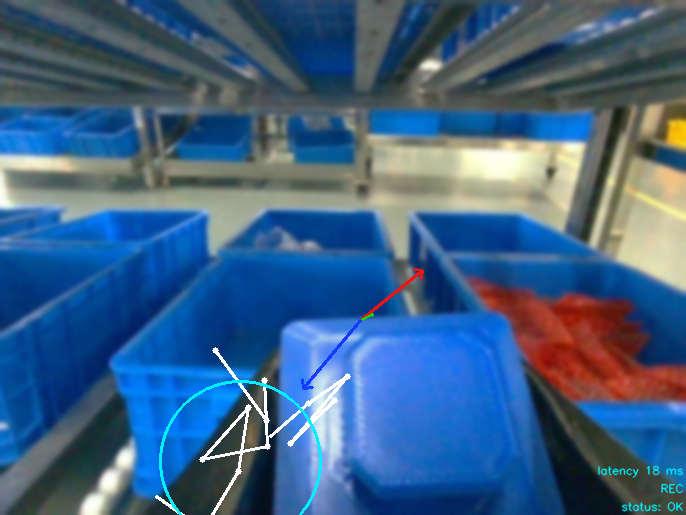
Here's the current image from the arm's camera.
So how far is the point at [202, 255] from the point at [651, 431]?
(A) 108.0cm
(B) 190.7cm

(A) 108.0cm

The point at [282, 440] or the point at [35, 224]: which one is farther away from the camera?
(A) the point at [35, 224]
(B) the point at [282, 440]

(A) the point at [35, 224]

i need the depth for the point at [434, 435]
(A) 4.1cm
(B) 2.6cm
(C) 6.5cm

(C) 6.5cm

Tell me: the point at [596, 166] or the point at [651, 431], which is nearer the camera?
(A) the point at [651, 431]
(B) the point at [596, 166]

(A) the point at [651, 431]

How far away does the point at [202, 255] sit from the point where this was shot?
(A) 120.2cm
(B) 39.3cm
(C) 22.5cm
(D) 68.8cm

(A) 120.2cm

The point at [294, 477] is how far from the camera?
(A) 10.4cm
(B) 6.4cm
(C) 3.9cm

(B) 6.4cm

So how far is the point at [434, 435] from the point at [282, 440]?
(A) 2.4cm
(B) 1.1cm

(A) 2.4cm

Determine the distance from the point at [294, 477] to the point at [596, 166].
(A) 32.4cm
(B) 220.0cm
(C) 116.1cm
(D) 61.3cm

(C) 116.1cm

